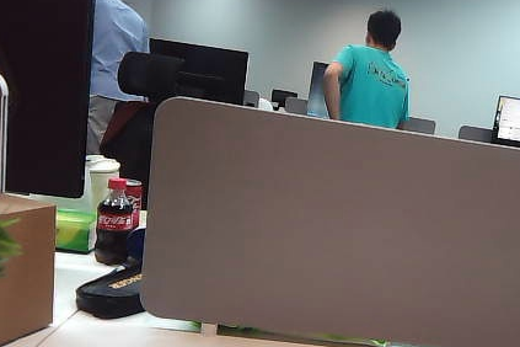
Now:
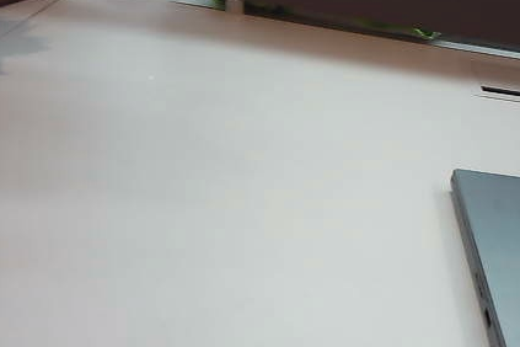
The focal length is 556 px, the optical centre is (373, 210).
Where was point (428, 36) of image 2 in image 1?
[381, 344]
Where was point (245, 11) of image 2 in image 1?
[218, 332]
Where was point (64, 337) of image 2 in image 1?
out of view
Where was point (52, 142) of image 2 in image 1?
out of view
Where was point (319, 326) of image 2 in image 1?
out of view
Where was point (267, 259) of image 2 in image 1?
out of view
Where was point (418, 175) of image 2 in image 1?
out of view
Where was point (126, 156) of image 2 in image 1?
out of view
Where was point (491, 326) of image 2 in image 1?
out of view
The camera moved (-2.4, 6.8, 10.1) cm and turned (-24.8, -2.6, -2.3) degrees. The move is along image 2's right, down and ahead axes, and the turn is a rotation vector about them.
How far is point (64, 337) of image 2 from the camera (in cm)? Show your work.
Same point in image 1: out of view, so can't triangulate
Estimated depth ~ 29.0 cm
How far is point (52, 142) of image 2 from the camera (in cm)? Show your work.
Same point in image 1: out of view, so can't triangulate
Estimated depth ~ 43.2 cm
